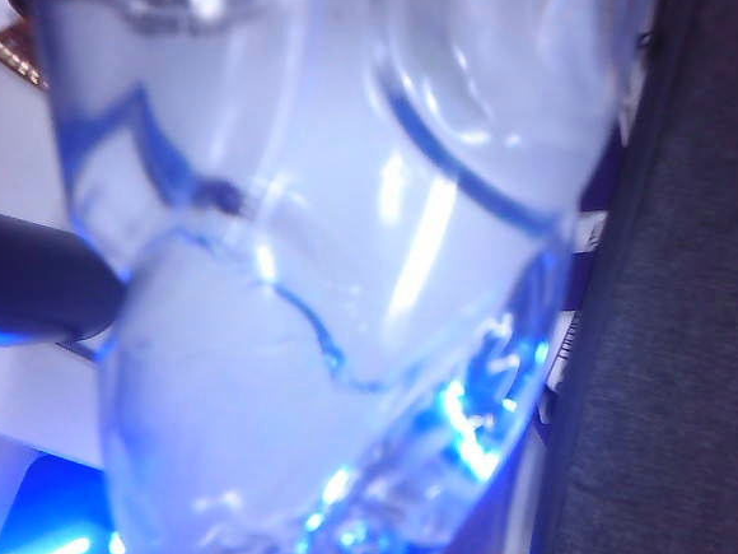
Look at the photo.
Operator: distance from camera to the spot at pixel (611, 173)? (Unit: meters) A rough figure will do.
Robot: 0.32
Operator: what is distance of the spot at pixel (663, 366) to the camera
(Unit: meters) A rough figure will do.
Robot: 0.30
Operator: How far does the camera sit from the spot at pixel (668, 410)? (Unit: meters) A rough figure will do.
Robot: 0.30
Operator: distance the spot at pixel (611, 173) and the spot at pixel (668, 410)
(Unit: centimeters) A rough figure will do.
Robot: 13
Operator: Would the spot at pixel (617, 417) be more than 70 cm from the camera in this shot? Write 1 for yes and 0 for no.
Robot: 0
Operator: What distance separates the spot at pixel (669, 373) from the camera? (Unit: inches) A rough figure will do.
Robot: 12
